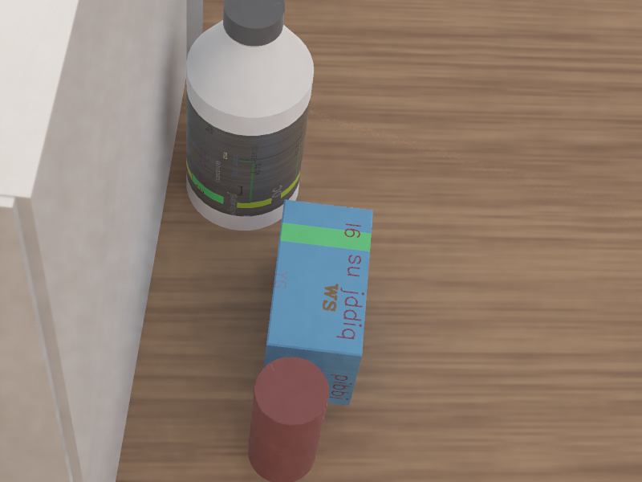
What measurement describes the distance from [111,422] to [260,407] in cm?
7.1

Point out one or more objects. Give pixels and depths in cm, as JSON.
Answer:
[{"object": "bottle", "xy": [246, 116], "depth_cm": 64.1}]

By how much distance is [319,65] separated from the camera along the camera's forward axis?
0.802 meters

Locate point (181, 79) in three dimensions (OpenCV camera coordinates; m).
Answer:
(-0.083, -0.097, 0.759)

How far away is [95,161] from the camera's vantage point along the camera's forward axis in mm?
455

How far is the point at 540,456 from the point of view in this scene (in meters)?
0.673

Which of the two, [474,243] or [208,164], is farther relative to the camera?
[474,243]

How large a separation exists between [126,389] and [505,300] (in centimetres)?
22.2

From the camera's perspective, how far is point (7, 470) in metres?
0.507

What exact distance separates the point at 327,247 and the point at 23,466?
21.6 cm

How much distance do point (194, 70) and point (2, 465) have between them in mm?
236

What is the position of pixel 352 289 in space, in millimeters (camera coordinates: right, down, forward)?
(16, 25, 648)

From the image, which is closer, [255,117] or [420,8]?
[255,117]

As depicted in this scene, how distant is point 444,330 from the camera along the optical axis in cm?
70.9

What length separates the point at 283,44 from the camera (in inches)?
25.07

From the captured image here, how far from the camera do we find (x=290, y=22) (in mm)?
819

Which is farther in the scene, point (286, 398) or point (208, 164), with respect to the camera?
point (208, 164)

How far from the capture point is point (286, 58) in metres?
0.639
